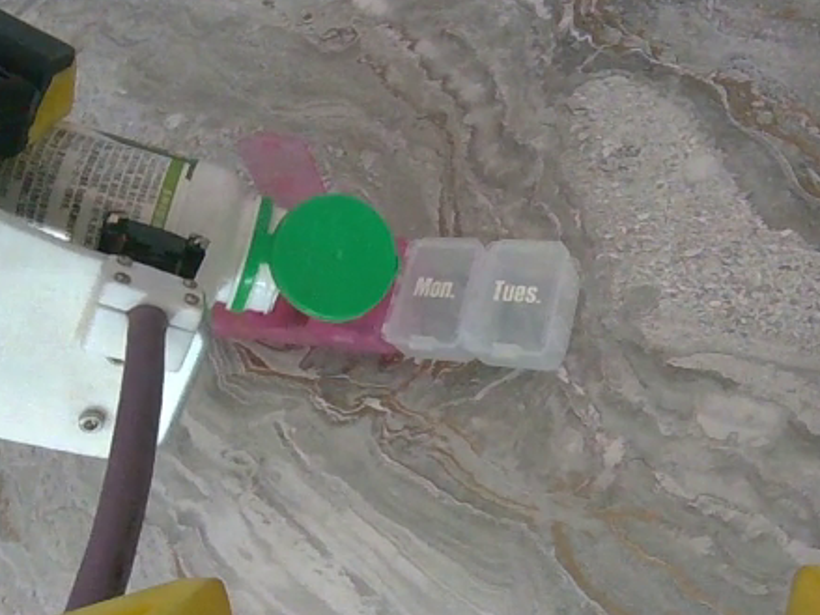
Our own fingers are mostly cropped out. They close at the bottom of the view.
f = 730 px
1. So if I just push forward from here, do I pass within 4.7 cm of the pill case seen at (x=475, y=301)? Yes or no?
yes
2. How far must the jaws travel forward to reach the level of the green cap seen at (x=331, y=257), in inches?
I'd say 5.5 in.
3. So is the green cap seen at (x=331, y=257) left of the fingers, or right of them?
Left, I think.
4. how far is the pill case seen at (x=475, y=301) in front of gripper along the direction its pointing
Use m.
0.144 m ahead.
